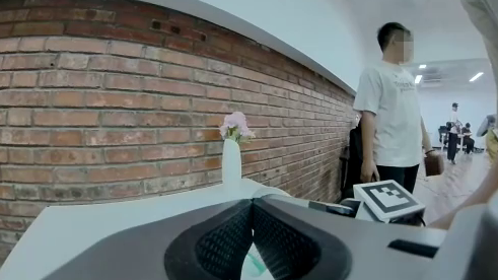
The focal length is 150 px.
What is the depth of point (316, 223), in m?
0.070
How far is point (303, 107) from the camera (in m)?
1.037
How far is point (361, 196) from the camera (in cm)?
13.9
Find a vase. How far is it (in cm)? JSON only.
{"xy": [231, 163], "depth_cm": 54.4}
